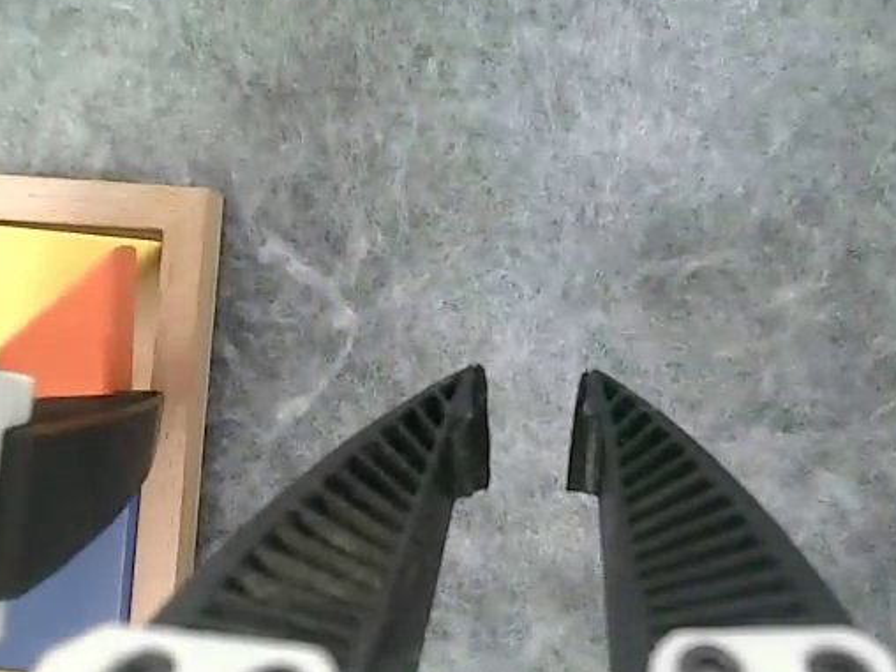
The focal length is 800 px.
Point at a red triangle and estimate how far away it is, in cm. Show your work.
Position in the image: (74, 348)
Edges: (58, 300), (130, 383)
Size in pixels = sqrt((130 - 58)^2 + (383 - 300)^2) = 110 px
True size: about 2.4 cm
Depth = focal length * true size / size in pixels = 800 * 2.4 / 110 = 17.5 cm
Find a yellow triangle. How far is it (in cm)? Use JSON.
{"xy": [25, 268], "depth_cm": 18.7}
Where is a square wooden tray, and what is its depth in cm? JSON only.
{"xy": [180, 217], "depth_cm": 18.8}
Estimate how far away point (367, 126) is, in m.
0.195
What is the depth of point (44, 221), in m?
0.188
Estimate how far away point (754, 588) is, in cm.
8.5
